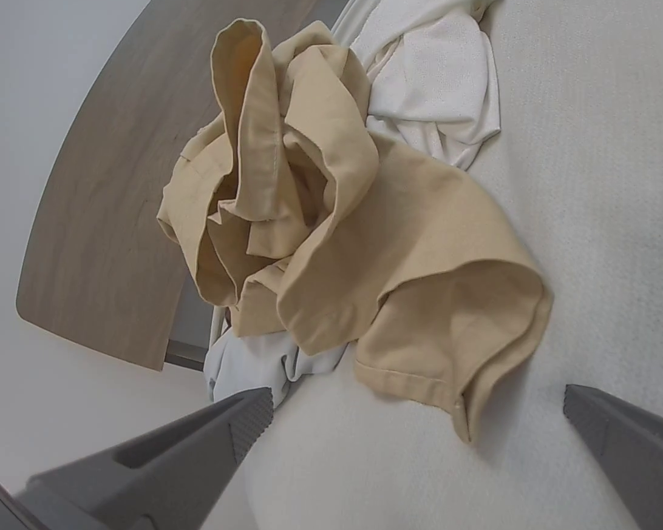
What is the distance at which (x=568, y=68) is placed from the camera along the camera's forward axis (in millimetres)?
97

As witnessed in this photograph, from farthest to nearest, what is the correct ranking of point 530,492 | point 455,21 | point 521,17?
point 455,21, point 521,17, point 530,492

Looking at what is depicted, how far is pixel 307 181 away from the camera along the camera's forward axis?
6.42 inches

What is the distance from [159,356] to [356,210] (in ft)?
2.432

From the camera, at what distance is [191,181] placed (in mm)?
210

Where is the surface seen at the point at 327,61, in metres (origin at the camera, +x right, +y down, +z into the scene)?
(-0.008, -0.119, 0.166)

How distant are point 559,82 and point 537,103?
0.015 m

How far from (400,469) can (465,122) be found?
6.86 inches

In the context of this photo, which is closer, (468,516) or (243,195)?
(468,516)

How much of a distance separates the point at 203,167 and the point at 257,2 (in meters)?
0.802

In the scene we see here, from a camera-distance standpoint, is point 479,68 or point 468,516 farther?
point 479,68

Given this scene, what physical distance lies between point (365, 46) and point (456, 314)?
22.1 centimetres

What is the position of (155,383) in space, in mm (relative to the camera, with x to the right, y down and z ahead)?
(-439, 287, 734)

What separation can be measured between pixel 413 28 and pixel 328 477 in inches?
11.49

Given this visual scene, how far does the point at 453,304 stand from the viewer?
0.389 feet

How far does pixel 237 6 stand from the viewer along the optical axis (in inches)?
26.83

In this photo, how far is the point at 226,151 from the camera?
7.98 inches

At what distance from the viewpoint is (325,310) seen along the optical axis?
166mm

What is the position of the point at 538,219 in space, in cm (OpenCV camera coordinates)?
(7.8, -1.7, 10.2)

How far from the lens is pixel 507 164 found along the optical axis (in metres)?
0.122

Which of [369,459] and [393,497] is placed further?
[369,459]

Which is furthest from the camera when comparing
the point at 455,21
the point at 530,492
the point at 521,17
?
the point at 455,21

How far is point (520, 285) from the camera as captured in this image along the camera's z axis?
0.094 meters
